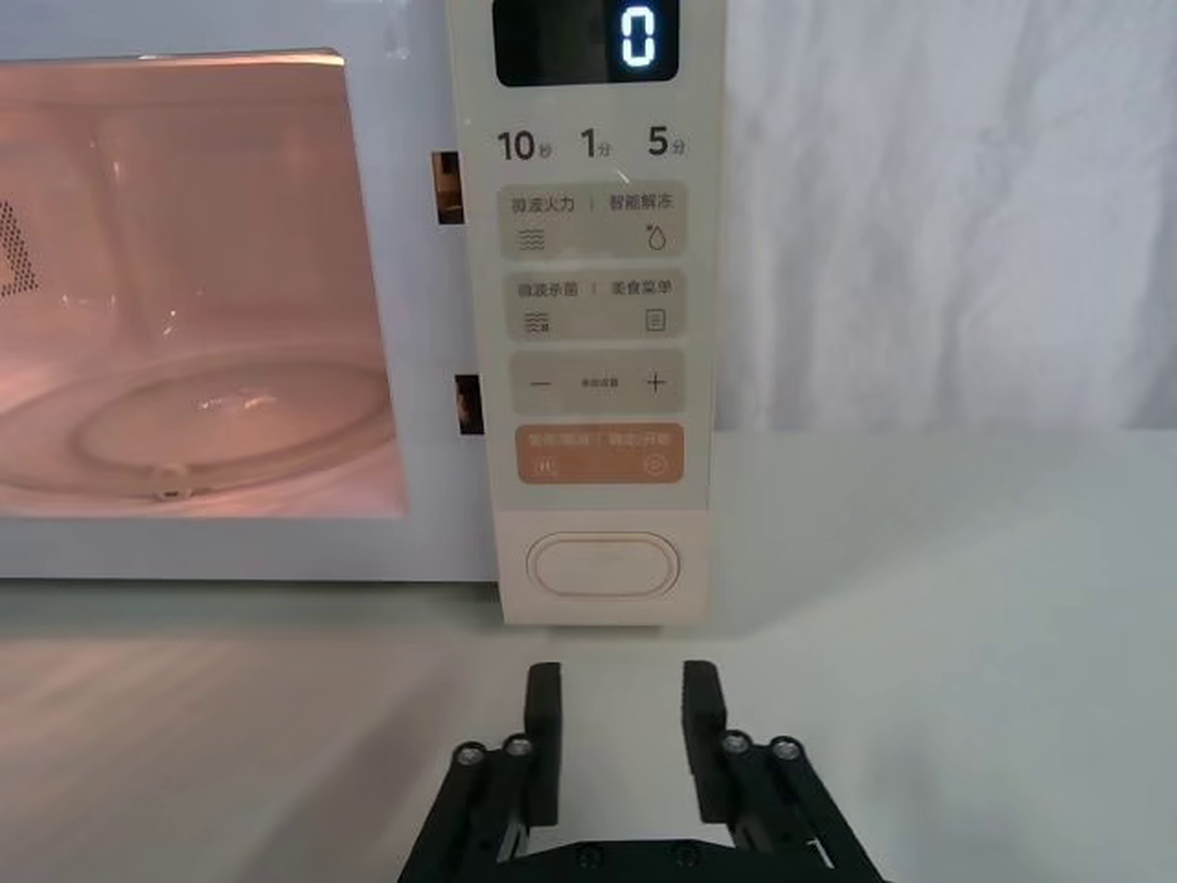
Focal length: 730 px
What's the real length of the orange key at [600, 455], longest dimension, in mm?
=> 57 mm
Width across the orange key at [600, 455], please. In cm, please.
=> 2.2 cm
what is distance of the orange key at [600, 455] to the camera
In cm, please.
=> 25.2 cm
